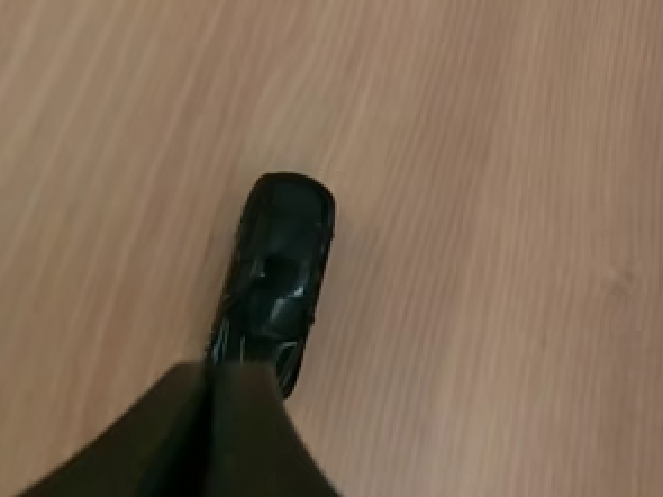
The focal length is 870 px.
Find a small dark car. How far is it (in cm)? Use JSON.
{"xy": [282, 264], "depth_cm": 25.4}
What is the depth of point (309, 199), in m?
0.27
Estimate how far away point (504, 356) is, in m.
0.29
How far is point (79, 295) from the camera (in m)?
0.25
